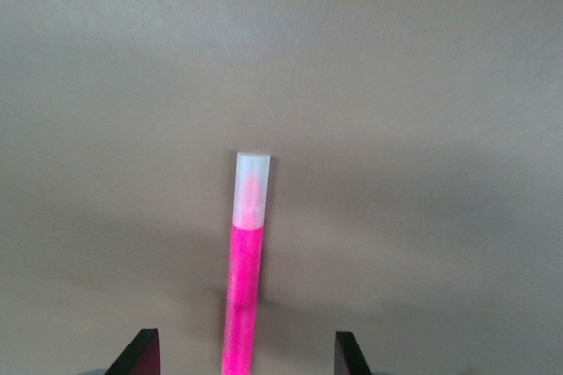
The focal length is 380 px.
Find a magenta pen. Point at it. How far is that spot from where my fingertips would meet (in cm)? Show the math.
Where the fingertips would meet: at (250, 346), depth ≈ 16.4 cm
Magenta pen: at (242, 285), depth ≈ 19.5 cm
Ahead = object depth − fingertip depth = 19.5 − 16.4 = 3.1 cm
Right of the fingertips ≈ -0.6 cm
Down from the fingertips ≈ -2.0 cm
Straight-line distance = √(ahead² + right² + down²) = √(3.1² + (-0.6)² + (-2.0)²) = 3.7 cm
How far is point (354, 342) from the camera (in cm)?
14.0
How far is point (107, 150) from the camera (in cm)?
18.9
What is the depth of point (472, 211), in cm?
18.5
